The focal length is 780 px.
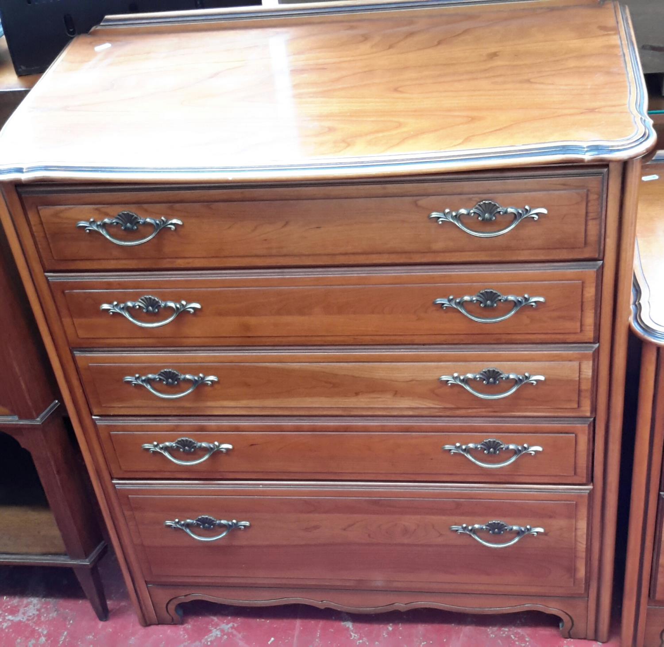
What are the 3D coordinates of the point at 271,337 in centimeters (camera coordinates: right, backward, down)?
(-9, -118, 2)

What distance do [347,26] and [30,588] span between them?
4.31 ft

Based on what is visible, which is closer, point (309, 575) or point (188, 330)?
point (188, 330)

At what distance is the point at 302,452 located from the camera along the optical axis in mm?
1293

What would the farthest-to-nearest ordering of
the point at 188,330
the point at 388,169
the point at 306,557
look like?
the point at 306,557 > the point at 188,330 > the point at 388,169

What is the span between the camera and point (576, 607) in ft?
4.58

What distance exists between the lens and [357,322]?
45.2 inches

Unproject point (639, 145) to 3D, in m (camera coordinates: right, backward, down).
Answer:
(0.38, -0.95, -0.22)

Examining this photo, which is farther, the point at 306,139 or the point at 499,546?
the point at 499,546

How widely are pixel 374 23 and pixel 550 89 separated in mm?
388

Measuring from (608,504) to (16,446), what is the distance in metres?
1.28

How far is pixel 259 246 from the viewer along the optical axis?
1100 mm

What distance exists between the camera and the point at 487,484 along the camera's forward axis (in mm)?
1280

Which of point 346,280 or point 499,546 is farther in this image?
point 499,546

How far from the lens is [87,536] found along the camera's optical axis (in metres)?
1.51

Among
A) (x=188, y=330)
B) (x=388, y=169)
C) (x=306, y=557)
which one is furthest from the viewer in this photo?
(x=306, y=557)

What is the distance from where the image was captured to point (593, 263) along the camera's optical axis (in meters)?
1.05

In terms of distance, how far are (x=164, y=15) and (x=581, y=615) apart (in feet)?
4.36

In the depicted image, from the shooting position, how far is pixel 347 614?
1539mm

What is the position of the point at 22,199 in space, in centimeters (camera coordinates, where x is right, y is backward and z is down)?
(-44, -110, -18)

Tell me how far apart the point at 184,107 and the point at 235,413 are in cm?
49

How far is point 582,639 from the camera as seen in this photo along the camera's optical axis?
1432mm

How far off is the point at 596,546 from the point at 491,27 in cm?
89
